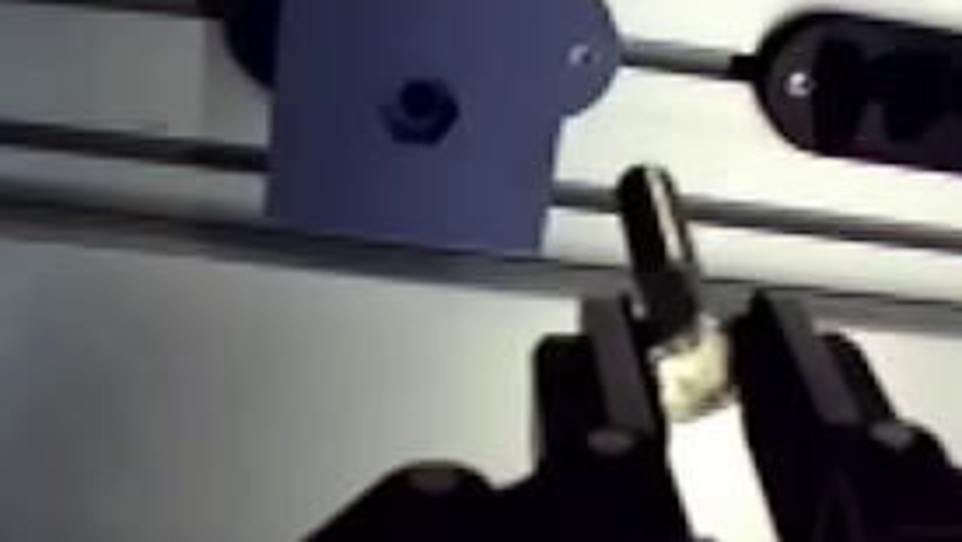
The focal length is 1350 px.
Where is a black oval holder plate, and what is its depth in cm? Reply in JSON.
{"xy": [883, 92], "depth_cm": 39.7}
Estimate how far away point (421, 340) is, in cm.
43.9
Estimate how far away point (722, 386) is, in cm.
17.4
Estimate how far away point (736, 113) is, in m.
0.416
